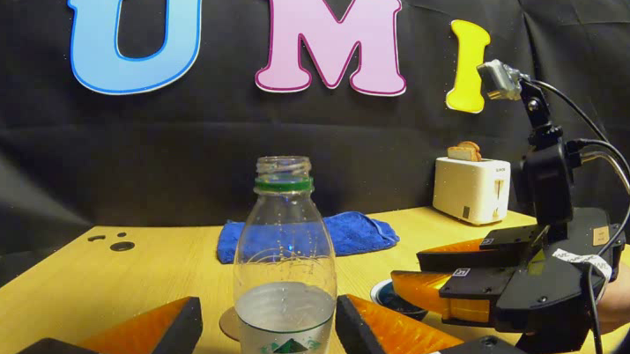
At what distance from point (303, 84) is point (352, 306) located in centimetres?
47.3

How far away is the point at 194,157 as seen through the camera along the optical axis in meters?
0.500

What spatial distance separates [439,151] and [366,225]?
30.6 centimetres

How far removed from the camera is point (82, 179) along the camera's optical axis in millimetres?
441

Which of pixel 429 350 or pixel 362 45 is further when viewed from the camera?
pixel 362 45

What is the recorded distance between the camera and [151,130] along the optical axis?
18.13 inches

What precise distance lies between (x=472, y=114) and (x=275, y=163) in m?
0.738

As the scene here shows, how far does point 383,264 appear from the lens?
1.395 ft

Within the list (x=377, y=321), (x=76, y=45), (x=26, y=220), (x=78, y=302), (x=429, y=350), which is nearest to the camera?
(x=429, y=350)

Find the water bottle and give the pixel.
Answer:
[285, 290]

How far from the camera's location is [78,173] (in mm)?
435

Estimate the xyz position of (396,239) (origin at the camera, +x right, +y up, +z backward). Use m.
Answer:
(0.152, -0.130, -0.500)

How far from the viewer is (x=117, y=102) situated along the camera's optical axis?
42.3cm

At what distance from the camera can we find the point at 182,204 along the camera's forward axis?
523 millimetres

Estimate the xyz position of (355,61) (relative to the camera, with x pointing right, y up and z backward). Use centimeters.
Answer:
(9.2, 26.9, -54.3)

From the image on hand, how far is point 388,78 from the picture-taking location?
0.571 m

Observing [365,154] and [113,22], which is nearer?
[113,22]

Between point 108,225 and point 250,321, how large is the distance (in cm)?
54.6
